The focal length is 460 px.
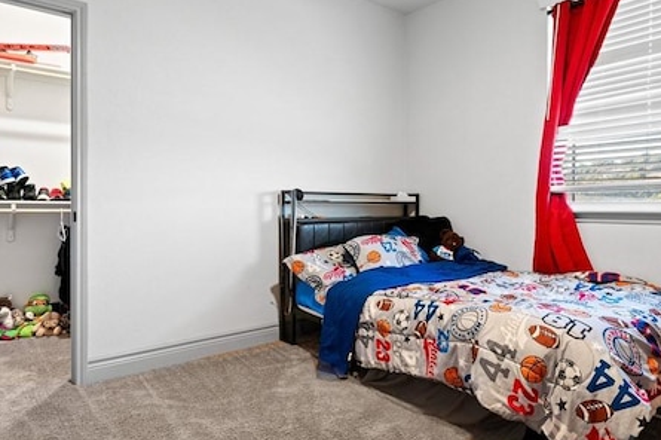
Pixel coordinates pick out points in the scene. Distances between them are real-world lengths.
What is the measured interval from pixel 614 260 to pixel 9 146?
14.9 ft

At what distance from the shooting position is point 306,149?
3555 mm

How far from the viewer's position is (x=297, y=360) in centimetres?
291

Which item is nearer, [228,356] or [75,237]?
[75,237]

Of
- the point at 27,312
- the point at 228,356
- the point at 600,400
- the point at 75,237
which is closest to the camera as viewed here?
the point at 600,400

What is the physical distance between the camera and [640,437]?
194cm

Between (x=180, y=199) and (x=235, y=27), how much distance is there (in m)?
1.24

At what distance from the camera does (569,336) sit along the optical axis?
1.67 meters

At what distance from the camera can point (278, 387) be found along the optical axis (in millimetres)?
2456

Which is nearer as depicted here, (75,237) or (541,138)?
(75,237)

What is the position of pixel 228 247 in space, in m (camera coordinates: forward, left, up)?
(3.12, 0.70, -0.19)

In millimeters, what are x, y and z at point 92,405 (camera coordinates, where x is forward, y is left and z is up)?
(2212, 1171, -911)

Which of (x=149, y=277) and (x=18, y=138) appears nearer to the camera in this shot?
(x=149, y=277)

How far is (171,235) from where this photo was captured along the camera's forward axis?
2849 mm

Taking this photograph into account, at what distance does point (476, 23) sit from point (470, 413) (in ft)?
9.75

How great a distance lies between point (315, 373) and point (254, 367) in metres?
0.39

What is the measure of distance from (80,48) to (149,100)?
0.43 m

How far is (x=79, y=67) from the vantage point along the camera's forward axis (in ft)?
8.18

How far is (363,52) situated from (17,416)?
11.3 feet

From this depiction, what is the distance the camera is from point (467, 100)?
12.2 feet

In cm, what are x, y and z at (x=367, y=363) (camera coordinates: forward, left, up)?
(242, -20, -76)

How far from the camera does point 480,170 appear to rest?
3.64 meters

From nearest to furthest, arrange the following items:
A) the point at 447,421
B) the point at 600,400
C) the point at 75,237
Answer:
1. the point at 600,400
2. the point at 447,421
3. the point at 75,237
